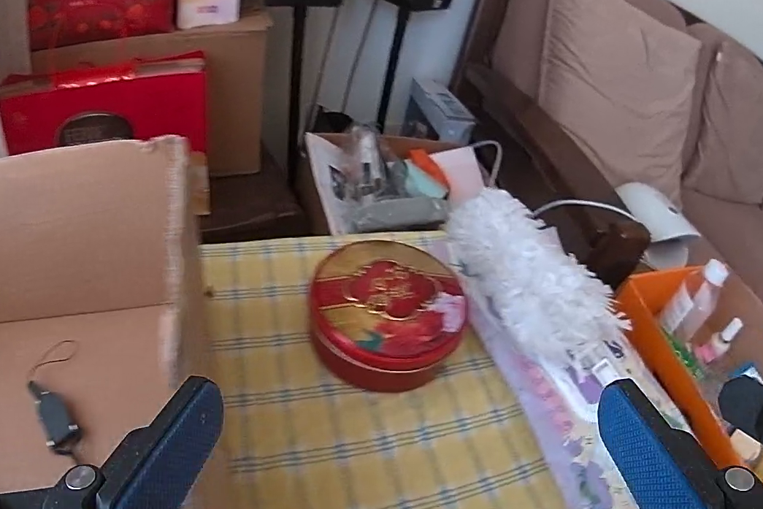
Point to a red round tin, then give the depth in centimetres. (388, 323), 29cm
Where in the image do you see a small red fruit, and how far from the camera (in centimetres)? no small red fruit visible
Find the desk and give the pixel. (384, 483)
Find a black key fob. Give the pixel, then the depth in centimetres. (55, 418), 20cm
